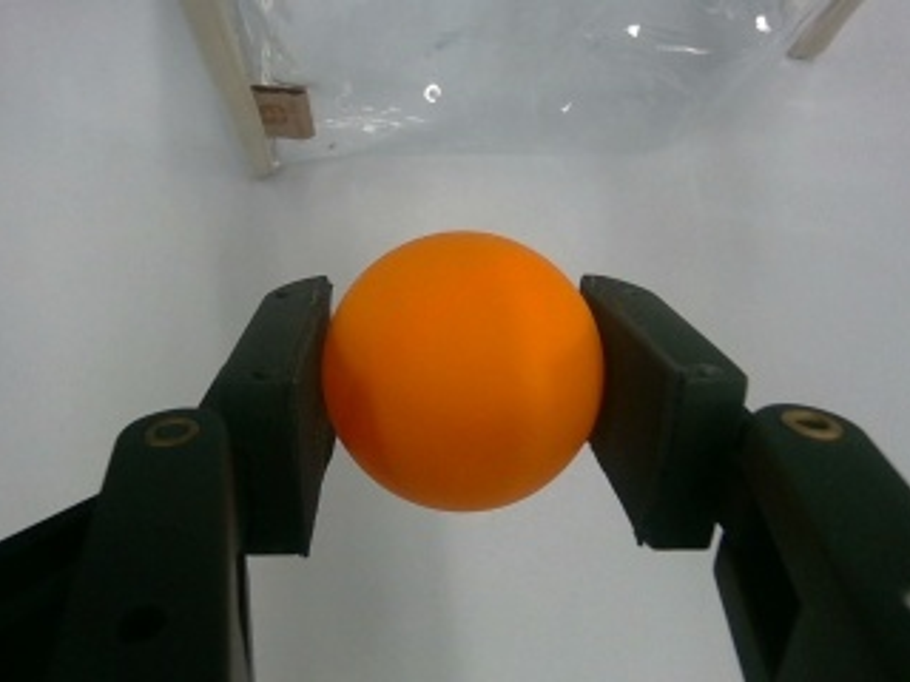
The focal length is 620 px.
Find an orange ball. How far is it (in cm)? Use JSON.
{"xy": [464, 367], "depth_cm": 8.6}
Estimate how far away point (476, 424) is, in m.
0.086
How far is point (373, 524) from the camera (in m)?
0.242
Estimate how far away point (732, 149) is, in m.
0.250
